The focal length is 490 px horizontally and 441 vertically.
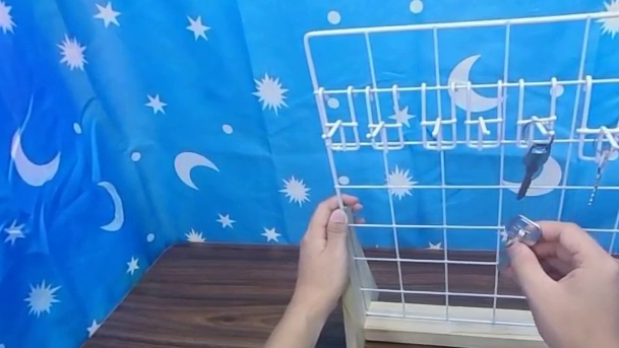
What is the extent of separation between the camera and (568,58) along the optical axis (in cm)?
51.8

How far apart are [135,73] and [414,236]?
17.61 inches

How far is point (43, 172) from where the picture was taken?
1.902ft

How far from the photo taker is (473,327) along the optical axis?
0.50m

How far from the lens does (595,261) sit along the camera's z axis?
27.6 cm

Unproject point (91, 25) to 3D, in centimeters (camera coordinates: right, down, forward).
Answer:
(-26.2, -19.8, 66.2)

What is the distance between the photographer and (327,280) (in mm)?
426

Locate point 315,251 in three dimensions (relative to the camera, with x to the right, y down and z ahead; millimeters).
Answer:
(6, 79, 445)

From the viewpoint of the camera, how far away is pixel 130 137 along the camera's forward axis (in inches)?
28.53

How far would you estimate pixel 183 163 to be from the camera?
29.15 inches

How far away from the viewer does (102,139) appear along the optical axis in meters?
0.69

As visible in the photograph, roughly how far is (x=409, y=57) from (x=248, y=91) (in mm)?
202

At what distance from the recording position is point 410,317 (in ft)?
1.75

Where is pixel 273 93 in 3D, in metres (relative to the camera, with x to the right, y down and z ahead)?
(-0.043, -0.109, 0.629)

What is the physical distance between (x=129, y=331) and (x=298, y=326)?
0.34 m

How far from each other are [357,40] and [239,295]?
0.40 metres
